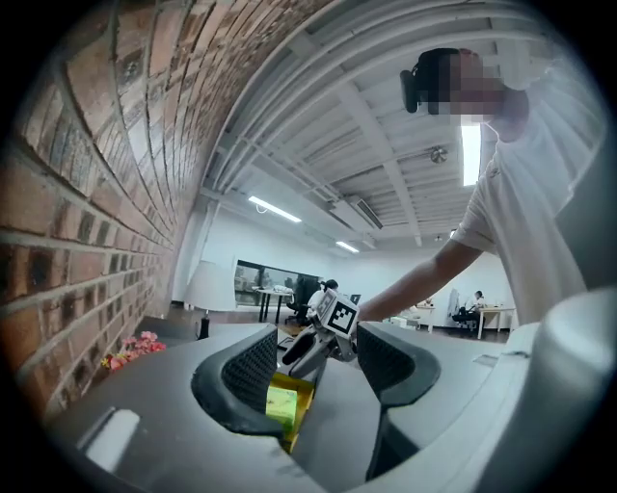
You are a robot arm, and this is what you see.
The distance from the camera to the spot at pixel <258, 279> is 376 centimeters.
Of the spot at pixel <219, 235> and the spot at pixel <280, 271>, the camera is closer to the spot at pixel <219, 235>.
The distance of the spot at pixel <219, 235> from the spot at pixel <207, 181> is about 123 centimeters.
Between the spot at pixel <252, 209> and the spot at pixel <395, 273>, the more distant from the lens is the spot at pixel <395, 273>.
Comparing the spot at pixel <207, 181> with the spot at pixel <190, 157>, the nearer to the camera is the spot at pixel <190, 157>.
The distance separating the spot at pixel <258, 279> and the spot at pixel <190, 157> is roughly 352 centimeters.
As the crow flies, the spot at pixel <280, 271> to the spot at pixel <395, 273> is 341 centimeters.
